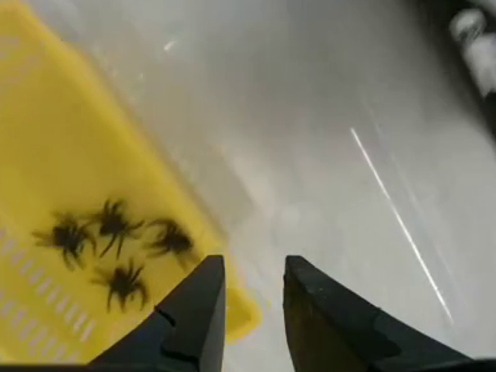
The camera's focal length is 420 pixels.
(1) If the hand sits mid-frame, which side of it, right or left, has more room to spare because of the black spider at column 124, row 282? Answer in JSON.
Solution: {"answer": "right"}
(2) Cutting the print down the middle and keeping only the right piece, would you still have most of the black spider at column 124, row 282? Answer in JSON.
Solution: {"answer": "no"}
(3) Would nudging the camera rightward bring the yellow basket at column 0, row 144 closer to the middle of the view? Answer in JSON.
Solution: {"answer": "no"}
